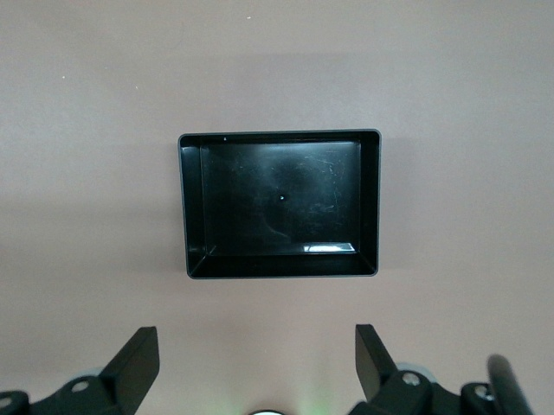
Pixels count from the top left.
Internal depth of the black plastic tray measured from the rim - 8 centimeters
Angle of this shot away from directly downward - 9 degrees
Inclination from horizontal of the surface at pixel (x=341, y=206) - 0 degrees
